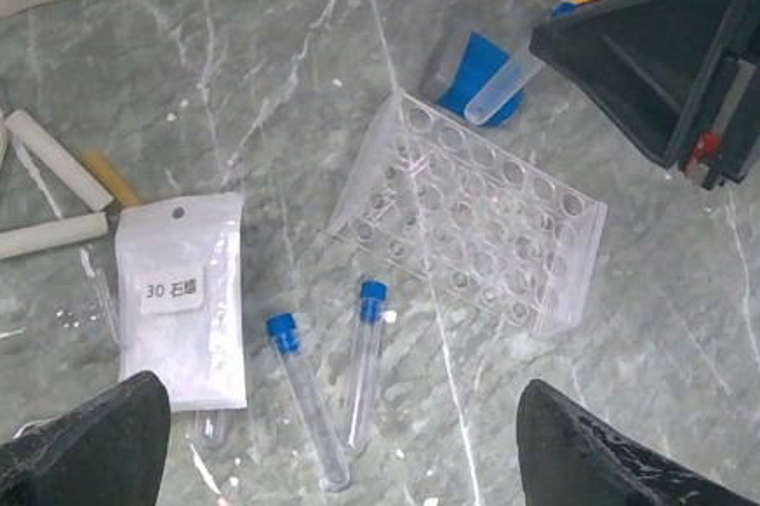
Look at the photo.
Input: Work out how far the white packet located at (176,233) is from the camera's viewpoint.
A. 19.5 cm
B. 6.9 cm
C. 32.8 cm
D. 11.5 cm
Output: C.
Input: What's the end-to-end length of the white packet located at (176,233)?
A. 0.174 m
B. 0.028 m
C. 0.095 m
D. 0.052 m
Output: C.
